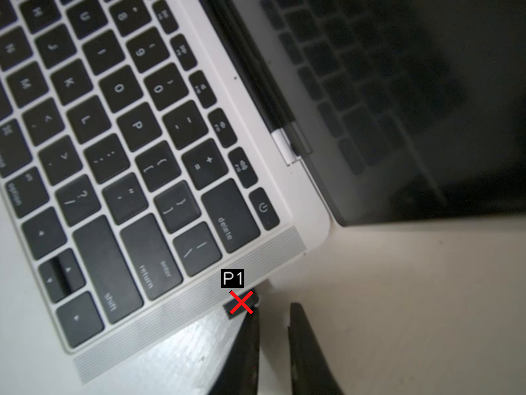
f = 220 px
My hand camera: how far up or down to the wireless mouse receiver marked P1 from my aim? That's 9 mm up, gripper frame.
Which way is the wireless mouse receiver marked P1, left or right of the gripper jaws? Pretty sure it's left.
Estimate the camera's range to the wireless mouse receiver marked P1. 93 mm, roughly.
